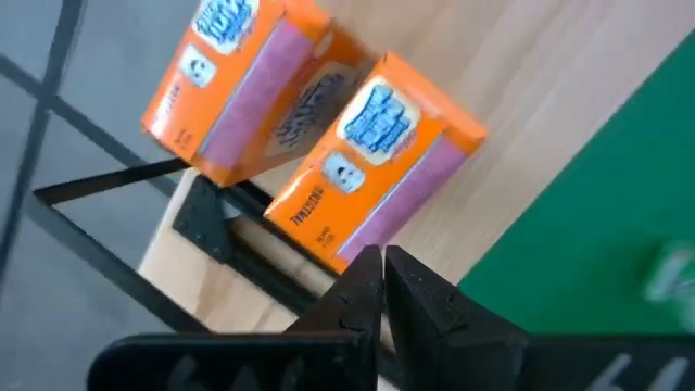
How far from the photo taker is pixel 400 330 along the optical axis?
0.08 m

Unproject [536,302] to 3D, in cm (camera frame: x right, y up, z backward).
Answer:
(15.1, -8.4, -28.4)

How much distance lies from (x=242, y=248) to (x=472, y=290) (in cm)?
20.3

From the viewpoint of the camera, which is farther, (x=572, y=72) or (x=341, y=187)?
(x=572, y=72)

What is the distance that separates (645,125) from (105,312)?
1.94m

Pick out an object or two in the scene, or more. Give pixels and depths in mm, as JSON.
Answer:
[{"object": "shelf board", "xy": [543, 129], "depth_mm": 211}]

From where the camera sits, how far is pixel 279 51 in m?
0.11

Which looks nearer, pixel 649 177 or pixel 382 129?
pixel 382 129

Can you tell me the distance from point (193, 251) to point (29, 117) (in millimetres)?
1563

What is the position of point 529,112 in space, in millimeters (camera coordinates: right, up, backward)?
(107, 52, -210)

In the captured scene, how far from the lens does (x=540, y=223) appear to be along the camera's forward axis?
268 millimetres

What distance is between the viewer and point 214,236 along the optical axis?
31.1 cm

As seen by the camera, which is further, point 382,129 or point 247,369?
point 382,129

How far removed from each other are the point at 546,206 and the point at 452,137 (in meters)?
0.20

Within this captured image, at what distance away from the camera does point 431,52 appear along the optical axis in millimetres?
213

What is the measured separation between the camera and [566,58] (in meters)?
0.20

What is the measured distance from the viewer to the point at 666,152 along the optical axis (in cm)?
23.7

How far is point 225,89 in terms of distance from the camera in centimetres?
11.6
